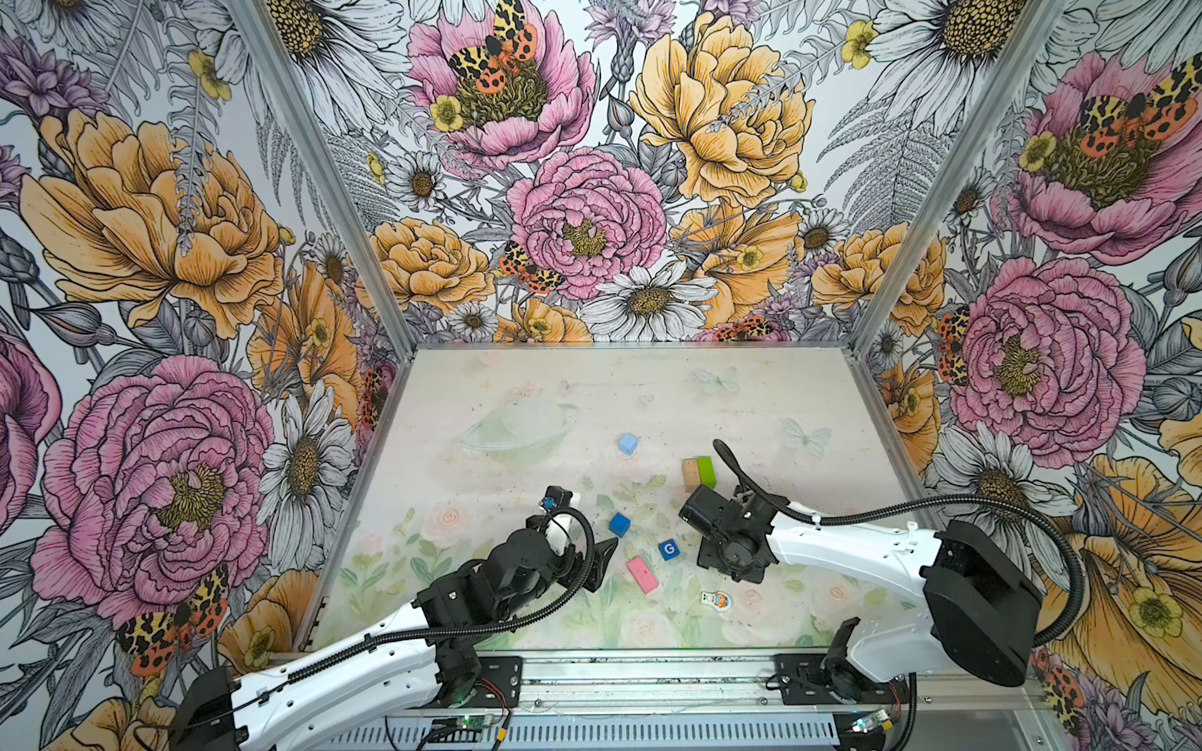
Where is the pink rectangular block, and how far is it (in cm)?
(639, 569), 86.0 cm
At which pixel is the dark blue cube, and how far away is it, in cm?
(619, 524), 91.0 cm
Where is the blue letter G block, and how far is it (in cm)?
(668, 549), 88.4 cm
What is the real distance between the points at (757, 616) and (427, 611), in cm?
55.3
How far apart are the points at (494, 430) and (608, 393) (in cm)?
27.7
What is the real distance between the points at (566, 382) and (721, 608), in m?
0.603
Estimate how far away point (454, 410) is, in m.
1.109
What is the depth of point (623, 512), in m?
0.944
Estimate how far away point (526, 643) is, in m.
0.792
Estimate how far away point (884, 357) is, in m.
1.190
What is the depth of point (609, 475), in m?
1.001
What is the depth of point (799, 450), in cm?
104.5
